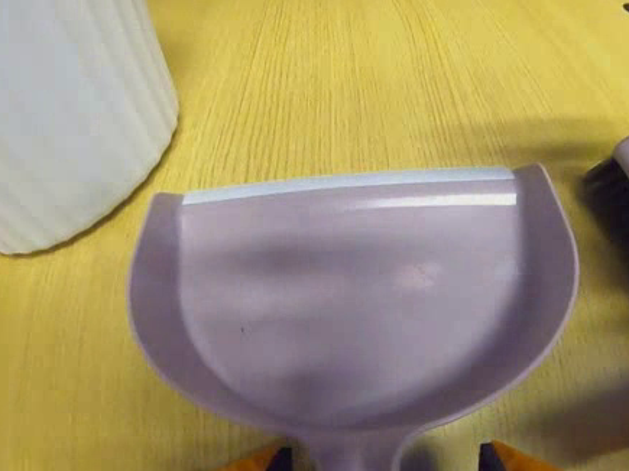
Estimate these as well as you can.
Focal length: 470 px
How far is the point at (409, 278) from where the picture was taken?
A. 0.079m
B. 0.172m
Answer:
B.
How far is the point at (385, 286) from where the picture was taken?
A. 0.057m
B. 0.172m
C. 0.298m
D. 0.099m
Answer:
B.
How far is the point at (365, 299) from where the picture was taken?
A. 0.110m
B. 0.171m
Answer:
B.
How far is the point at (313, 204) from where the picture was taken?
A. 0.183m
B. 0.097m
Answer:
A.
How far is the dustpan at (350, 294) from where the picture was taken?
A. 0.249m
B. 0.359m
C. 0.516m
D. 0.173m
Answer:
D.
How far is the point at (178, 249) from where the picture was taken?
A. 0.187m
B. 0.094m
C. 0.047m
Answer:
A.
